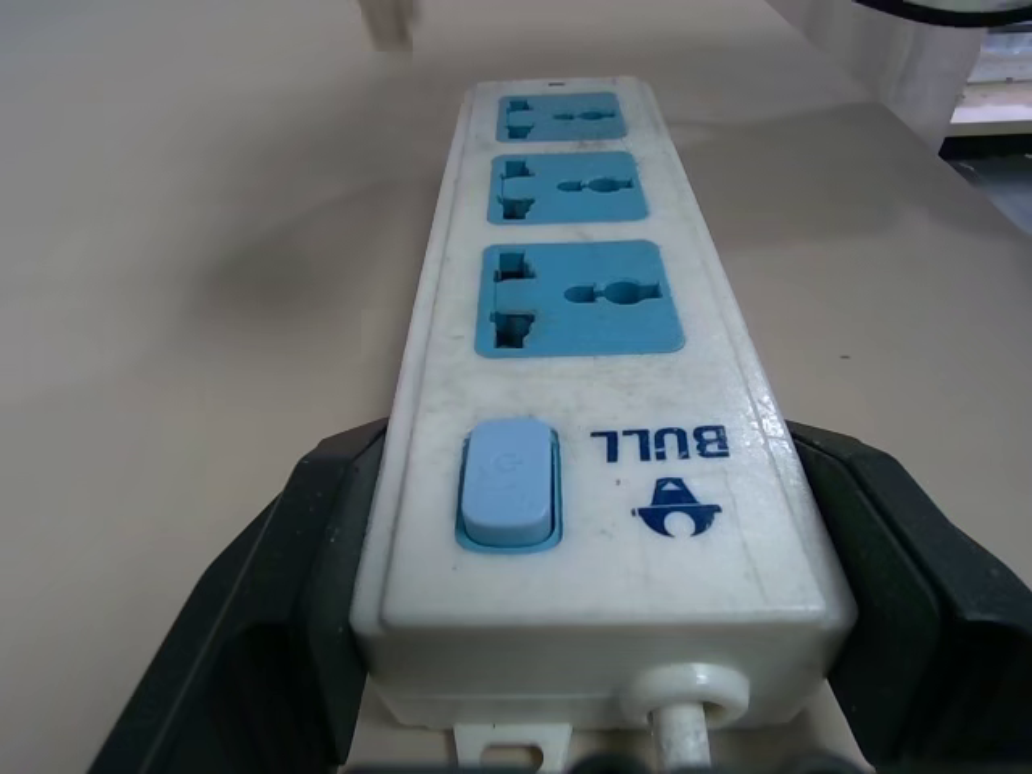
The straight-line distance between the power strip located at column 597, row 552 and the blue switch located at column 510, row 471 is 1.4 cm.
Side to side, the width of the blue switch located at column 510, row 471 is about 1.1 cm.
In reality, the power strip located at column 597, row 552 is 5.9 cm wide.
